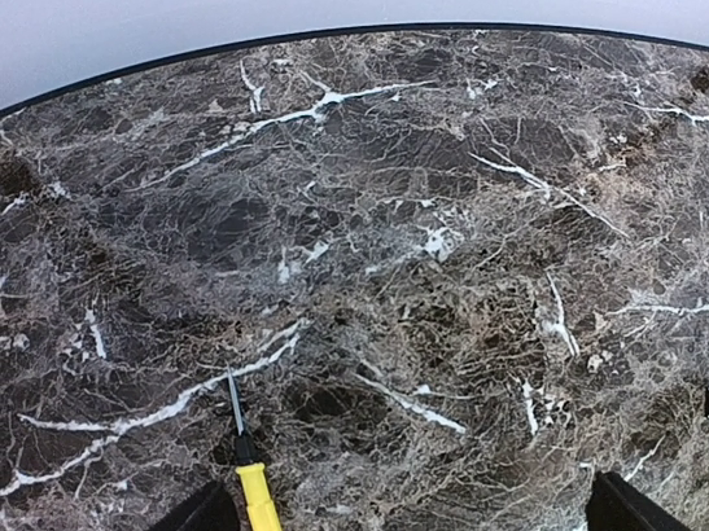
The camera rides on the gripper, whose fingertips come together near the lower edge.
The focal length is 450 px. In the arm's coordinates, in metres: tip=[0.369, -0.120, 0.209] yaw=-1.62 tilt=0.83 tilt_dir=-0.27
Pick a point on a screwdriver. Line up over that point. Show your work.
Screwdriver: pixel (263, 518)
Where the gripper would land: (346, 467)
Error right in the picture ≈ -0.052 m
Error up in the picture ≈ -0.034 m
Picture right, in the arm's axes = (cos(yaw), sin(yaw)) = (cos(-1.62), sin(-1.62)) = (-0.049, -0.999)
Picture up, in the arm's axes = (-sin(yaw), cos(yaw)) = (0.999, -0.049)
Move = error right × picture right + error up × picture up = -0.052 × (-0.049, -0.999) + (-0.034) × (0.999, -0.049) = (-0.031, 0.054) m
Target = tip + move = (0.369, -0.120) + (-0.031, 0.054) = (0.338, -0.066) m
Distance to move = √((-0.031)² + 0.054²) = 0.062 m
Lined up already (within 0.02 m)? 0.062 ≥ 0.02, so no
